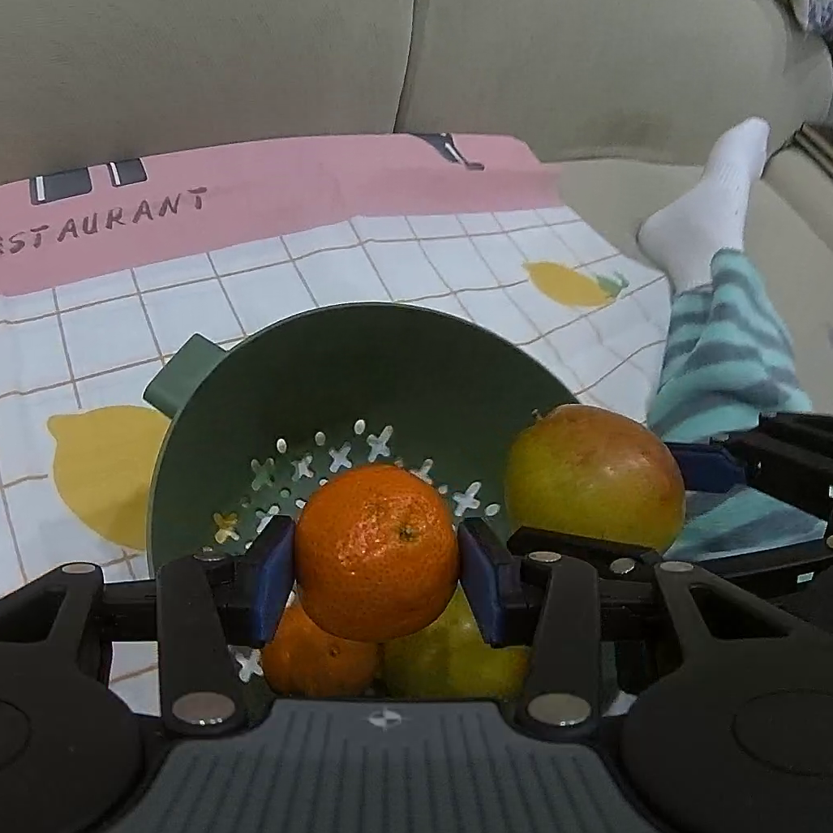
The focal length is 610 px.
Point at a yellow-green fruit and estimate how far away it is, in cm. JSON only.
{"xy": [585, 470], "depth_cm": 18.3}
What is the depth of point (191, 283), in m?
0.33
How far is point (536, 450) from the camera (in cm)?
19.5
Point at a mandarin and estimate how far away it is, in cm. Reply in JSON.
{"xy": [378, 562], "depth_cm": 13.0}
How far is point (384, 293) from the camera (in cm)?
36.7
